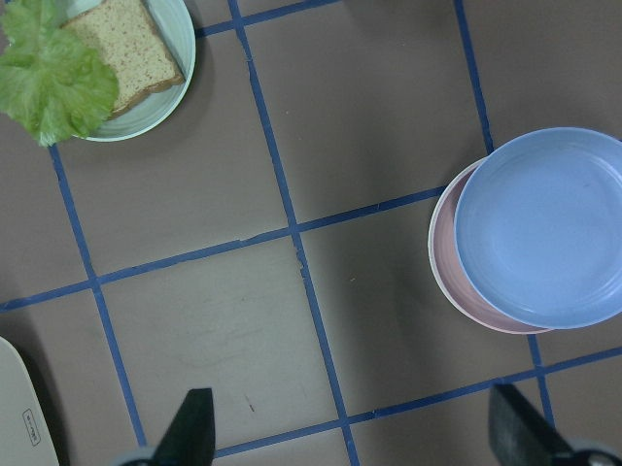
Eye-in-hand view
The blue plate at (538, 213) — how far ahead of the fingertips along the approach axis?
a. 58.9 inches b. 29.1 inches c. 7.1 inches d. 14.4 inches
d
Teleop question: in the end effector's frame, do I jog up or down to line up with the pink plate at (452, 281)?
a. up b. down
b
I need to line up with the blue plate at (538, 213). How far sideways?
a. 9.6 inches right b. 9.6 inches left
a
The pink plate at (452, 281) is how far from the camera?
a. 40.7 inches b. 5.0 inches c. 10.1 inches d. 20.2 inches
d
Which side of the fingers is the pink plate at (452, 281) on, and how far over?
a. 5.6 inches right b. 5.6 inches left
a
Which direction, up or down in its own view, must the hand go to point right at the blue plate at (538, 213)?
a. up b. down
a
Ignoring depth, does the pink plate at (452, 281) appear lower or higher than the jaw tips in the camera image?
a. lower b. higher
b
